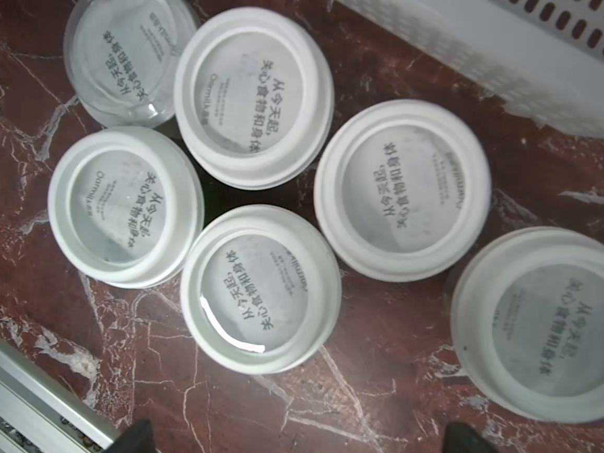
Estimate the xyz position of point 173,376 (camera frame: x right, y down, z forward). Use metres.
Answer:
(-0.089, 0.096, 0.237)

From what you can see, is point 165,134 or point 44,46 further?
point 44,46

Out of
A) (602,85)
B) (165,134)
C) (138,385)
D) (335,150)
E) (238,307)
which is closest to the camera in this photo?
(602,85)

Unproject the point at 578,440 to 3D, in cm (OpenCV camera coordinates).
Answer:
(16.2, 11.8, 20.5)

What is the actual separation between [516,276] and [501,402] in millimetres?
51

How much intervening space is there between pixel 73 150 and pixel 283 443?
7.91 inches

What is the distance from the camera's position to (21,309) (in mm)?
253

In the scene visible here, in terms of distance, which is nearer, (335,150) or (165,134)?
(335,150)

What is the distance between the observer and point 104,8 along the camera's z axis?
0.597 ft

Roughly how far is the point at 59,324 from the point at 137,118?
0.540ft

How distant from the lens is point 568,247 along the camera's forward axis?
5.27 inches

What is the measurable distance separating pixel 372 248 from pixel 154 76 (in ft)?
0.44

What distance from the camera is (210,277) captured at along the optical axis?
15.8cm

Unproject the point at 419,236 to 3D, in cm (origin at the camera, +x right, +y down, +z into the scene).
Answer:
(5.0, 0.4, 15.2)

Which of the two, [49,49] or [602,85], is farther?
[49,49]

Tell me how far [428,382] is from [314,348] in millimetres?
106

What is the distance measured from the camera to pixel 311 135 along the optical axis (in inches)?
5.93

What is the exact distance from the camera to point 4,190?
0.26 metres

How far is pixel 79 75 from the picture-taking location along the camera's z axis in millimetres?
184

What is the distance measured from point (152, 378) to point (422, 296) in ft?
0.62

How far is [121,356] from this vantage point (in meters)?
0.24

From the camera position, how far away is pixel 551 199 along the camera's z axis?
20.8 cm

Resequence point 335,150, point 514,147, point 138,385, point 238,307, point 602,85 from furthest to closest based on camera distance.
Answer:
point 138,385, point 514,147, point 238,307, point 335,150, point 602,85
